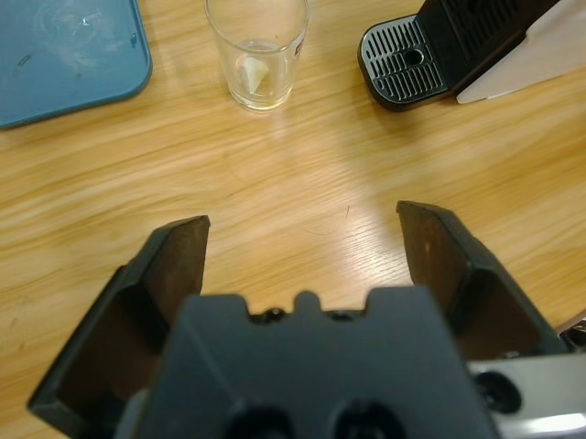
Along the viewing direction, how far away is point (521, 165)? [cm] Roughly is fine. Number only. 30
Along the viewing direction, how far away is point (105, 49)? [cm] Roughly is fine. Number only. 25
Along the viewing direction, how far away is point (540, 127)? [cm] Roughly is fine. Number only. 31
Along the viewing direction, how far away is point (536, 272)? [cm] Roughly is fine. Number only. 30
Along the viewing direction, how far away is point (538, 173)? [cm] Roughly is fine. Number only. 30
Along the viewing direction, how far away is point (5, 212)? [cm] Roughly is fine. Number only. 23
